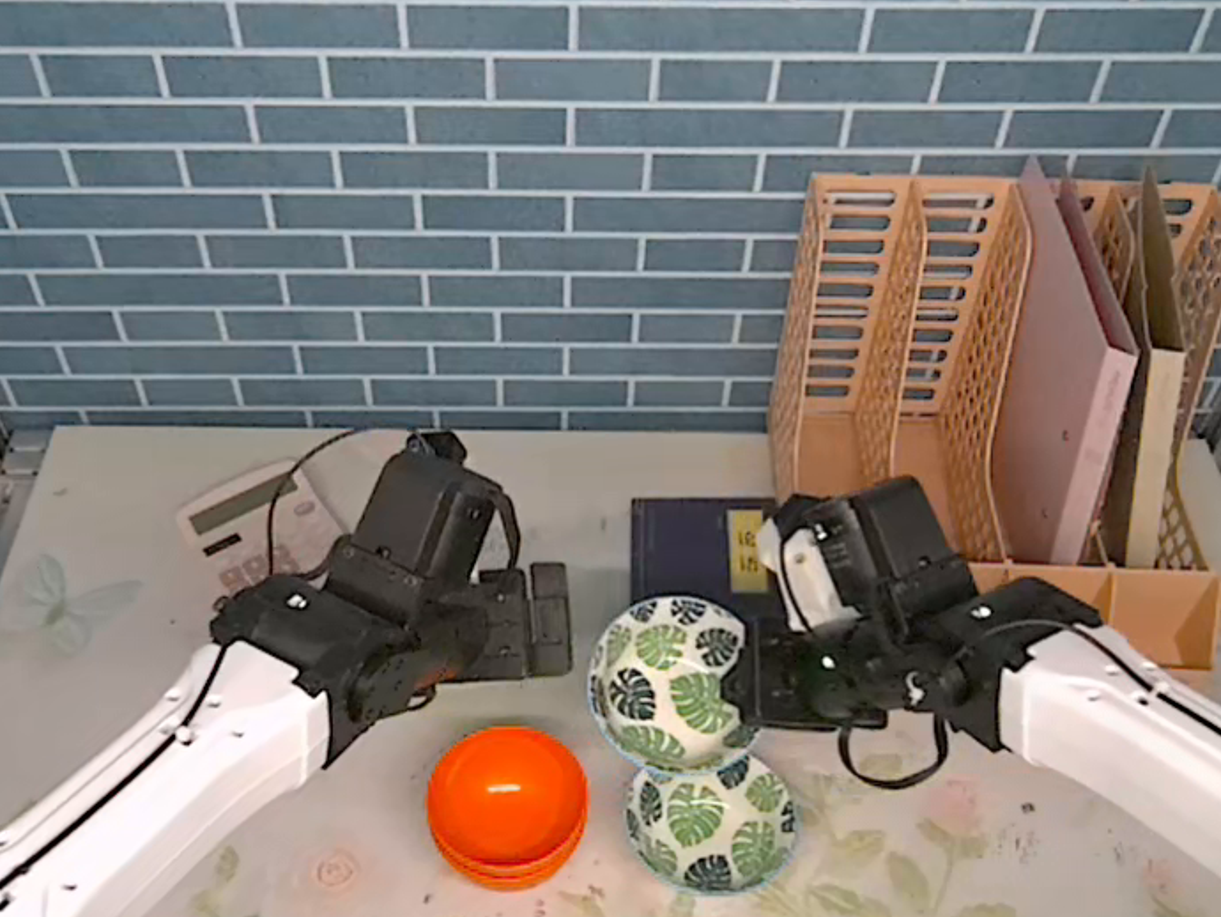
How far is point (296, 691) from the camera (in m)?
0.56
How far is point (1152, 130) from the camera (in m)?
1.03
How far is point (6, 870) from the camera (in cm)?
47.0
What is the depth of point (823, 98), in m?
1.00
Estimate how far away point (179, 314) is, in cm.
116.4
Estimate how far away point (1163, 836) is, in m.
0.56
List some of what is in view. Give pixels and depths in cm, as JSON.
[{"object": "tan folder", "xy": [1154, 457], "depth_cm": 94.8}]
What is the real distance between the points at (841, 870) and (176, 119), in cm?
76.3
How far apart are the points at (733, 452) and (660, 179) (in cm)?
29.0
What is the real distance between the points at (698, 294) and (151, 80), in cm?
48.0
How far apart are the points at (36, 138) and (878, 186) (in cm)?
67.3
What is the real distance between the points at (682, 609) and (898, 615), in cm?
21.3
